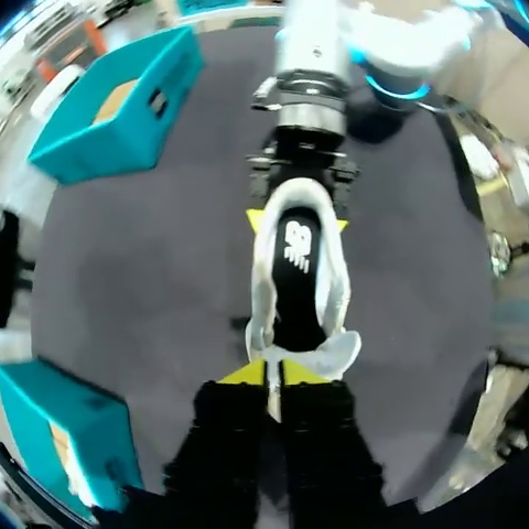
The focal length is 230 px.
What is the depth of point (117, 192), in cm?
34.3
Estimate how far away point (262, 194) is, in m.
0.262
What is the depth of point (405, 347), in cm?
29.1
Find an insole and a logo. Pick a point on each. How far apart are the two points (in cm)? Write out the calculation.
Insole: pixel (300, 333), depth ~ 27.0 cm
Logo: pixel (297, 237), depth ~ 27.9 cm
Gap across the image ~ 11.5 cm
Depth gap = 27.9 - 27.0 = 0.9 cm
Straight-line distance = sqrt(gap across the image**2 + depth gap**2) = sqrt(11.5**2 + 0.9**2) = 11.5 cm
